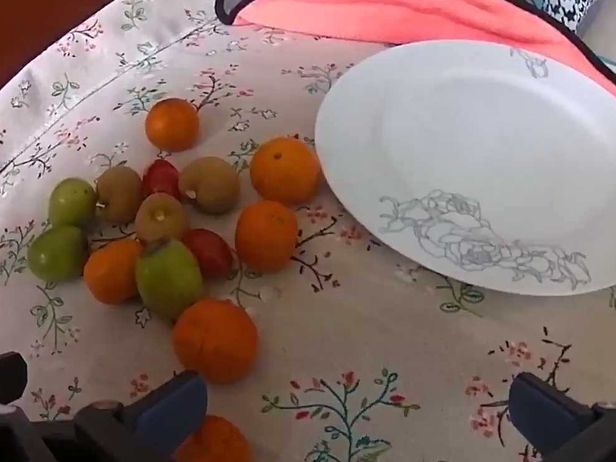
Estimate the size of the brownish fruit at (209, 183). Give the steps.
True size ≈ 2.8 cm
Opposite edges: (209, 156), (209, 214)
Size in pixels = 214 − 156 = 58 px
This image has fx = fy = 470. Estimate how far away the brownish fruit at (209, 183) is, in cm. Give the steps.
Distance = focal length × true size ÷ size in pixels = 470 × 2.8 ÷ 58 = 22.7 cm
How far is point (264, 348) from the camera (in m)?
0.187
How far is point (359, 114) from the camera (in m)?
0.252
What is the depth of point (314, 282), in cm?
20.3
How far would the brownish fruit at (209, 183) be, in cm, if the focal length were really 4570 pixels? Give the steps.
Distance = focal length × true size ÷ size in pixels = 4570 × 2.8 ÷ 58 = 220.6 cm
